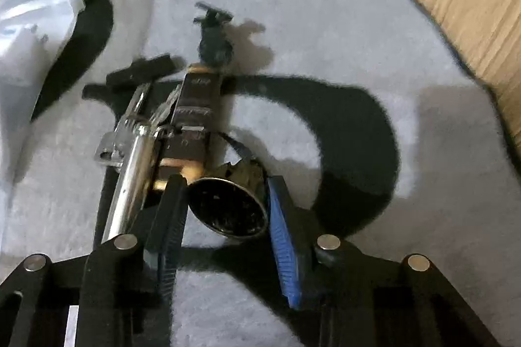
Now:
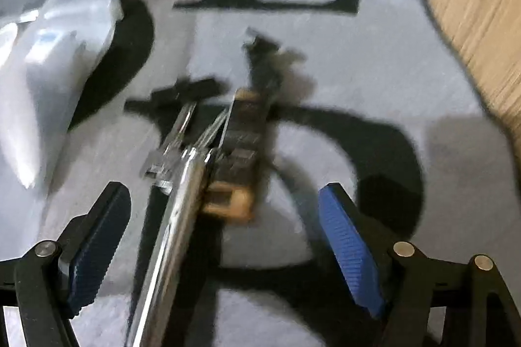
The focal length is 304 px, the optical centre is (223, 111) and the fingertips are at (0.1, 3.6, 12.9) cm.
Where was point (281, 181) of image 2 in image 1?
[237, 153]
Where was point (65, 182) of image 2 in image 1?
[28, 170]
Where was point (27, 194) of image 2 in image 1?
out of view
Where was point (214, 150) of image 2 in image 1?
[164, 126]
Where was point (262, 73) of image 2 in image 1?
[213, 44]
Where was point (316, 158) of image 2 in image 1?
[275, 128]
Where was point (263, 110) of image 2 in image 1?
[216, 82]
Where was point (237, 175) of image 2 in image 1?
[188, 150]
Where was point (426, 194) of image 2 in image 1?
[401, 157]
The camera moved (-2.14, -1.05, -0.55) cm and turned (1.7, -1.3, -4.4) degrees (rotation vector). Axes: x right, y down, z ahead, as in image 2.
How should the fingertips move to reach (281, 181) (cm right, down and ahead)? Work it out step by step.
In image 1: (237, 153)
Lens distortion: small
Without the rotation = (237, 153) rotated by (-1.7, 1.3, 4.4) degrees = (240, 164)
Shift in x = 240 - 281 = -41 px
Pixels from centre = 240 - 223 = 17 px
Depth = (focal length * move right - pixels from centre * move ahead) / shift = (304 * (-2.14) - 17 * (-0.55)) / (-41) = (-650.56 - (-9.35)) / (-41) = -641.21 / (-41) = 15.6 cm
Right of the camera = (x - centre x) * depth / focal length = (281 - 223) * 15.6 / 304 = 3.0 cm
Down from the camera = (y - centre y) * depth / focal length = (181 - 111) * 15.6 / 304 = 3.6 cm
From the fingertips = (right, down, depth) - fingertips = (3.0, 3.6, 15.6) - (0.1, 3.6, 12.9) = (2.9, 0.0, 2.7) cm
Between the fingers? no
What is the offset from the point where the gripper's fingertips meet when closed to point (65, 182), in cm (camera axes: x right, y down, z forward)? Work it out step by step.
In image 1: (28, 170)
Lens distortion: too large to triangulate
Depth ≈ 15.7 cm
Right of the camera ≈ -9.2 cm
Down from the camera ≈ 4.1 cm
From the fingertips = (right, down, depth) - fingertips = (-9.2, 4.1, 15.7) - (0.1, 3.6, 12.9) = (-9.3, 0.5, 2.8) cm
Between the fingers? no
